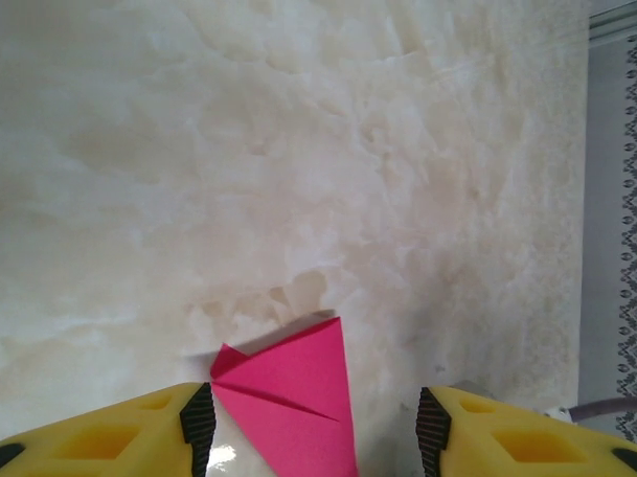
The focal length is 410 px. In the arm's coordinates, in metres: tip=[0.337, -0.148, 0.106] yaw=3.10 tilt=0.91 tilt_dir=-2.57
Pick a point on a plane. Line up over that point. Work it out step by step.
Plane: at (299, 408)
Where the gripper would land: (142, 346)
Gap right in the picture ≈ 0.078 m
Gap up in the picture ≈ -0.042 m
Picture right, in the arm's axes = (cos(yaw), sin(yaw)) = (cos(3.10), sin(3.10)) = (-0.999, 0.042)
Picture up, in the arm's axes = (-sin(yaw), cos(yaw)) = (-0.042, -0.999)
Move = gap right * picture right + gap up * picture up = 0.078 * (-0.999, 0.042) + (-0.042) * (-0.042, -0.999) = (-0.076, 0.045) m
Target = tip + move = (0.337, -0.148) + (-0.076, 0.045) = (0.261, -0.103) m
Distance to move = sqrt((-0.076)^2 + 0.045^2) = 0.088 m
Lined up to begin with (within 0.02 m)? 0.088 >= 0.02, so no
